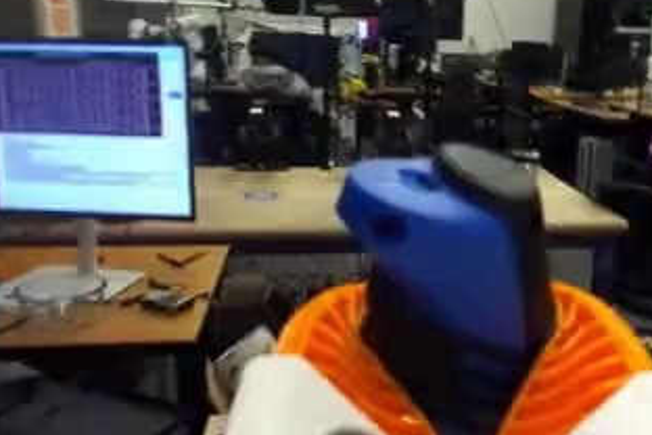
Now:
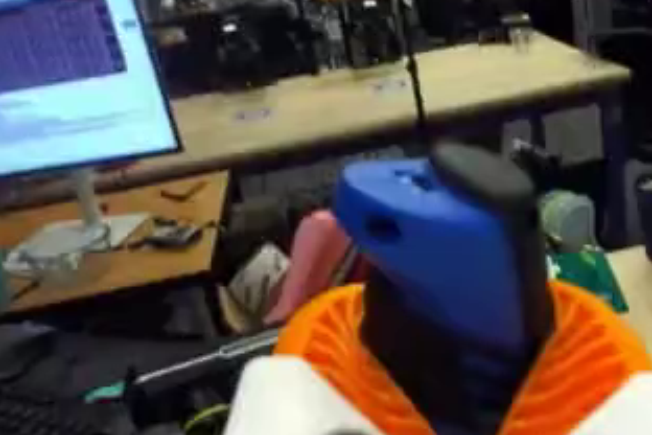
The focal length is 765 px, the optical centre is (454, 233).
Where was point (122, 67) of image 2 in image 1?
[157, 132]
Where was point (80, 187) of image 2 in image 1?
[83, 235]
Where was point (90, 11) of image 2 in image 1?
[142, 76]
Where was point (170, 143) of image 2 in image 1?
[185, 211]
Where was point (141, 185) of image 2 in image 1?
[139, 244]
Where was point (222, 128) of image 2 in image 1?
[229, 203]
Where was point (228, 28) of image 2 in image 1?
[255, 110]
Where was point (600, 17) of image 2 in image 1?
[602, 166]
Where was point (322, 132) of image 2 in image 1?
[326, 226]
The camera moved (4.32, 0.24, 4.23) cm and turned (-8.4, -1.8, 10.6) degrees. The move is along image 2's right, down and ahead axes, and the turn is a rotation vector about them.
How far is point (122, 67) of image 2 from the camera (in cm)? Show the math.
Same point in image 1: (157, 132)
Lens distortion: small
Corrected for the turn = (157, 132) rotated by (8.4, 1.8, -10.6) degrees = (153, 73)
Shift in x = 153 − 122 = 31 px
Pixels from centre = 153 − 454 = -301 px
Depth = (focal length × move right − pixels from centre × move ahead) ÷ shift = (765 × 4.32 − (-301) × 4.23) ÷ 31 = (3304.8 − (-1273.23)) ÷ 31 = 4578.03 ÷ 31 = 147.7 cm
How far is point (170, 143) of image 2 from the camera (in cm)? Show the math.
Same point in image 1: (185, 211)
Lens distortion: small
Corrected for the turn = (185, 211) rotated by (8.4, 1.8, -10.6) degrees = (199, 147)
Shift in x = 199 − 170 = 29 px
Pixels from centre = 199 − 454 = -255 px
Depth = (focal length × move right − pixels from centre × move ahead) ÷ shift = (765 × 4.32 − (-255) × 4.23) ÷ 29 = (3304.8 − (-1078.65)) ÷ 29 = 4383.45 ÷ 29 = 151.2 cm
